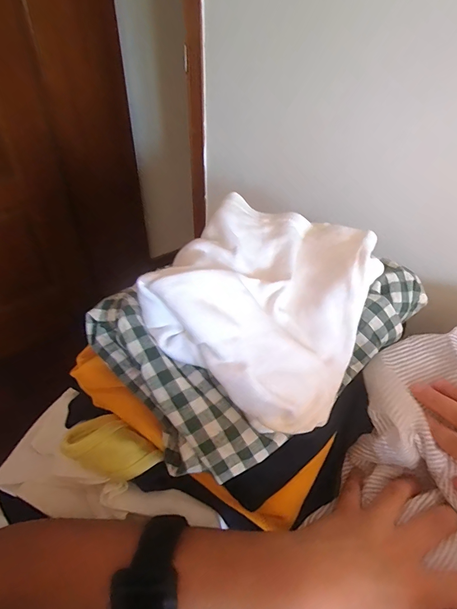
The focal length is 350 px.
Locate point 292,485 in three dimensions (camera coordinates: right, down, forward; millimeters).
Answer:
(45, 128, 245)

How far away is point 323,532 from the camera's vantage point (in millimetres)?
209

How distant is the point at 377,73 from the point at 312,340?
0.514m

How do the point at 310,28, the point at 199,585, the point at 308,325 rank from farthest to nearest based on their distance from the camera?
1. the point at 310,28
2. the point at 308,325
3. the point at 199,585

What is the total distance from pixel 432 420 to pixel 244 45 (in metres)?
0.529

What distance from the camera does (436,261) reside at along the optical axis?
2.176 ft

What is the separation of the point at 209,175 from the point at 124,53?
818 mm

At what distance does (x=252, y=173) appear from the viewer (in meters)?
0.589

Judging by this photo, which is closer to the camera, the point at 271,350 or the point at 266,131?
the point at 271,350

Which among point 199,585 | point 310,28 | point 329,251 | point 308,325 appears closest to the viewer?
point 199,585

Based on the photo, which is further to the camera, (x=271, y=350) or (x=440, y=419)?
(x=440, y=419)

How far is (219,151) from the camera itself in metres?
0.549

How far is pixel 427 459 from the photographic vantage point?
24.2 centimetres

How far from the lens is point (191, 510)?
24.8 cm

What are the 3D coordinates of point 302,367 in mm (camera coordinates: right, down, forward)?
(47, 40, 218)

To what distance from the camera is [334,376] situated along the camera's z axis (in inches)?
8.97

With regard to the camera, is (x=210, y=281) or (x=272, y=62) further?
(x=272, y=62)

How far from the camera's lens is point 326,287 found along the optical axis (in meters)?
0.253

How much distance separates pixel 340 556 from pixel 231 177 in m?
0.526

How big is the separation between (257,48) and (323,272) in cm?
42.2

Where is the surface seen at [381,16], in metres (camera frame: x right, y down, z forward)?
(0.222, -0.417, 0.500)

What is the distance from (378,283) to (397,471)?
146mm

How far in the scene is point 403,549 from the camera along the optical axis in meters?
0.206
